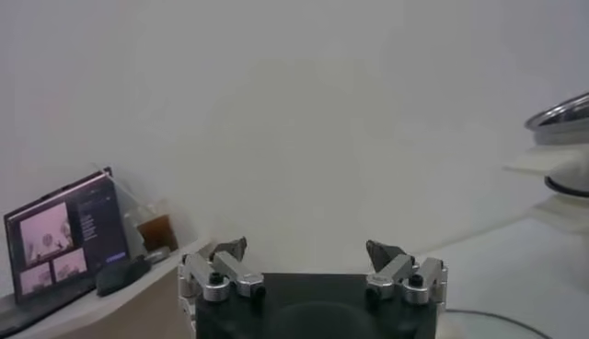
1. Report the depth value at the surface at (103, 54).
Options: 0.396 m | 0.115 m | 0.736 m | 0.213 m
0.736 m
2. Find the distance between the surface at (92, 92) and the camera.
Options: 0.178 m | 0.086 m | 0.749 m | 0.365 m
0.749 m
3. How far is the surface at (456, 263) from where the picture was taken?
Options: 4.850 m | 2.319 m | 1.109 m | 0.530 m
0.530 m
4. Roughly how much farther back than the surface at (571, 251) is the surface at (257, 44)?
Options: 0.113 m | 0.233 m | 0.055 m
0.233 m
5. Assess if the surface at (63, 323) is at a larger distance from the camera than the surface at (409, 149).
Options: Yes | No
No
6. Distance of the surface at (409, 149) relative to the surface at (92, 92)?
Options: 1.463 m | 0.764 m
0.764 m
